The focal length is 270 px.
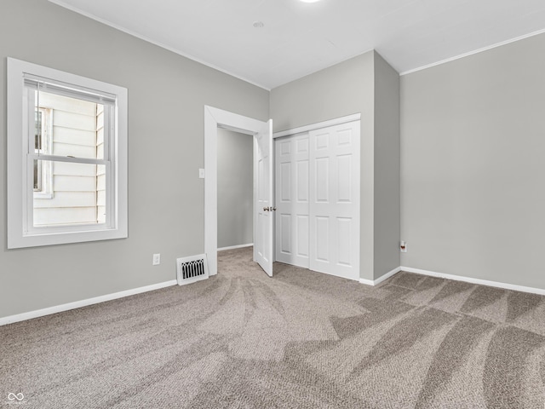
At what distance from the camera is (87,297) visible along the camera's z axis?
2.57m

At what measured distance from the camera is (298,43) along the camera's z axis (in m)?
3.07

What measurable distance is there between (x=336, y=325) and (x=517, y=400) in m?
1.08

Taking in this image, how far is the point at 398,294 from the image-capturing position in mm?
2912

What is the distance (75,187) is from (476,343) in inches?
141

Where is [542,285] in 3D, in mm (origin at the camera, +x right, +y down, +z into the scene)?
(2819, 848, 2865)

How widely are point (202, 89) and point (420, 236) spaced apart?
342 cm

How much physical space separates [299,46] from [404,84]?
1.64 m

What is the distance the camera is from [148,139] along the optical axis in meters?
2.97

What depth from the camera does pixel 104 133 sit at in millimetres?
2752

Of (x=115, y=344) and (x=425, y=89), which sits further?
(x=425, y=89)

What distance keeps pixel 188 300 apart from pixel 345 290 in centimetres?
167

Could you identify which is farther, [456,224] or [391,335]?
[456,224]

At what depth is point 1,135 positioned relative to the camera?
2.16 m

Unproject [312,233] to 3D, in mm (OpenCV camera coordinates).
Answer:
(567, 412, 3854)

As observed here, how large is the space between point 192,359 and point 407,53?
381 cm

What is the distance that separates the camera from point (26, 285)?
7.43 feet

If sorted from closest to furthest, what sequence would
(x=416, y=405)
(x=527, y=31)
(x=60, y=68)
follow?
(x=416, y=405) < (x=60, y=68) < (x=527, y=31)

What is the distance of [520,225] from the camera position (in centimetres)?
298

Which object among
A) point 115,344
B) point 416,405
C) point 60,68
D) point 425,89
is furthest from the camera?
point 425,89

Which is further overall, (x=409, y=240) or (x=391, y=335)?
(x=409, y=240)

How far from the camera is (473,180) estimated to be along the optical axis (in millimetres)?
3254

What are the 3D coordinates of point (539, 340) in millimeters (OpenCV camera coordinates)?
(1904, 969, 1960)
